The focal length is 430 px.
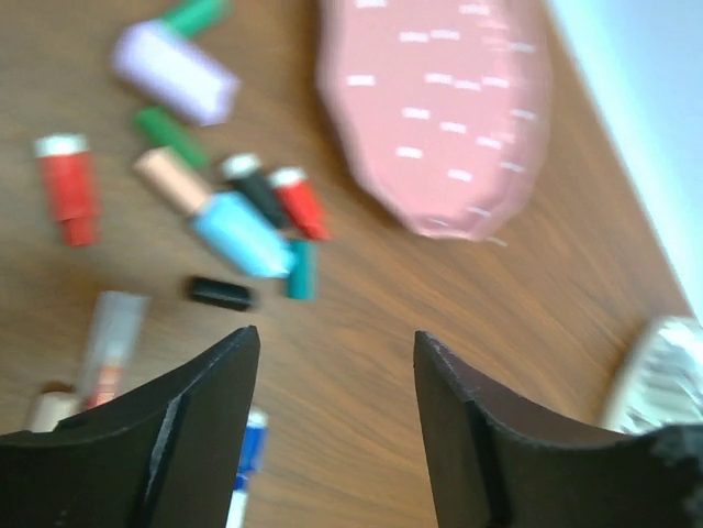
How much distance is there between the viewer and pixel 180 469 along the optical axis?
0.08 meters

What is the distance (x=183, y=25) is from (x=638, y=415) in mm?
575

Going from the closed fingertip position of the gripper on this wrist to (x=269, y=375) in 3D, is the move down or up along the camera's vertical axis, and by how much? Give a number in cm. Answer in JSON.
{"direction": "down", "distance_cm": 3.2}

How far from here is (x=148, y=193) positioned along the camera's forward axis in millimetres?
181

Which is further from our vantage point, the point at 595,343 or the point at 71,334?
the point at 595,343

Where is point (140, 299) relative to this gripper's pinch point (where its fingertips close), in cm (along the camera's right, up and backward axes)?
(-8.2, 1.1, -2.8)

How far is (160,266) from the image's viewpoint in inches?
7.35

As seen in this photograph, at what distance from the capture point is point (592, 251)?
450 mm

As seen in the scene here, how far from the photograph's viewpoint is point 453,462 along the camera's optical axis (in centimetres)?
9.2

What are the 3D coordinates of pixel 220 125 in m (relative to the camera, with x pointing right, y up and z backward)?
(-0.064, 0.066, -0.198)

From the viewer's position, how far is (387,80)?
9.67 inches

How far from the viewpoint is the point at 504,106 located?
315mm

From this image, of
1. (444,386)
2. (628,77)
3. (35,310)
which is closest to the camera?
(444,386)

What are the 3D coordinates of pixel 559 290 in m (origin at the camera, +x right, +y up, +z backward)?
(0.194, -0.023, -0.412)

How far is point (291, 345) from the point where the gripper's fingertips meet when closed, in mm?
89

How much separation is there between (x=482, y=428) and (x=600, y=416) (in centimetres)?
51.8

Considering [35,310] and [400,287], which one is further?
[400,287]

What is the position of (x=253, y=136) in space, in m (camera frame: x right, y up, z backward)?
(-0.051, 0.064, -0.208)

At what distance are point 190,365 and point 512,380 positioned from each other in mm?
327

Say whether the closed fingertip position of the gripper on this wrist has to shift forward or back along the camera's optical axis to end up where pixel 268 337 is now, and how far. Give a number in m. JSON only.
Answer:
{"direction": "forward", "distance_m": 0.074}

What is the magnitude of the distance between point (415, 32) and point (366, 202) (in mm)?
107

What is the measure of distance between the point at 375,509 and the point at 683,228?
565 millimetres

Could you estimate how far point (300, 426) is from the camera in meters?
0.24

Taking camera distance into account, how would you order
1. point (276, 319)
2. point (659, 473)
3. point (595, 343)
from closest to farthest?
1. point (659, 473)
2. point (276, 319)
3. point (595, 343)

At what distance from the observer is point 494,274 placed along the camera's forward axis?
1.124ft

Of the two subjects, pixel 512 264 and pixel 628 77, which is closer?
pixel 512 264

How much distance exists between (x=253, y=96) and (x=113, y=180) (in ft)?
0.25
